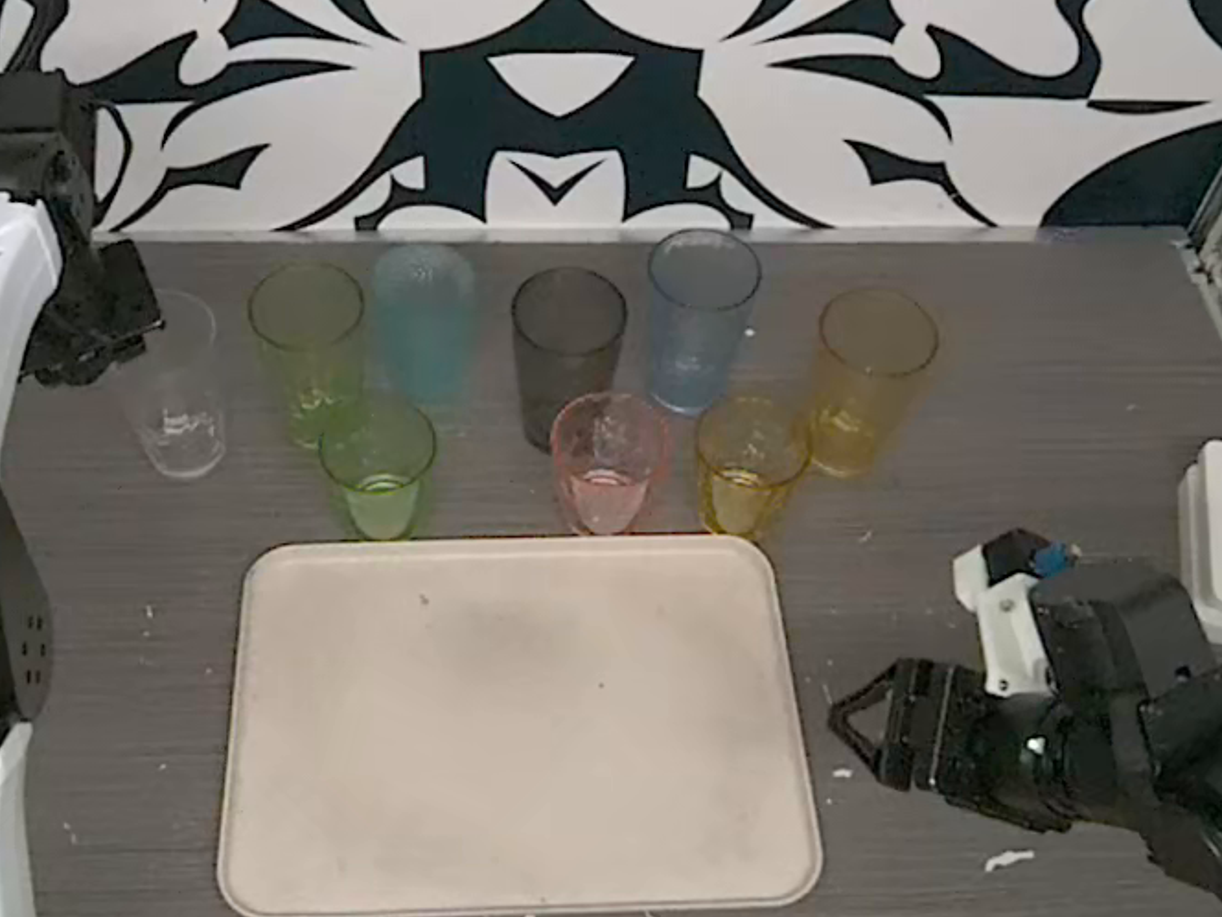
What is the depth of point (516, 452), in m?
1.09
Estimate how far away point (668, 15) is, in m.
1.12
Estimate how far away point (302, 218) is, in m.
1.27
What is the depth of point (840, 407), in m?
1.02
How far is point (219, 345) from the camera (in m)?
0.99
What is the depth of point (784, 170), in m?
1.25
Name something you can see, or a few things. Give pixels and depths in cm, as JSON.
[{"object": "dark grey plastic cup", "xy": [567, 323], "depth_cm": 101.5}, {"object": "tall green plastic cup", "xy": [310, 319], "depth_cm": 100.1}, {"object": "beige plastic tray", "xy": [512, 724], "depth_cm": 94.1}, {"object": "teal plastic cup", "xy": [424, 297], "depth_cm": 110.3}, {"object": "tall blue plastic cup", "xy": [702, 280], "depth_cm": 104.3}, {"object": "short green plastic cup", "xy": [380, 457], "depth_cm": 106.6}]
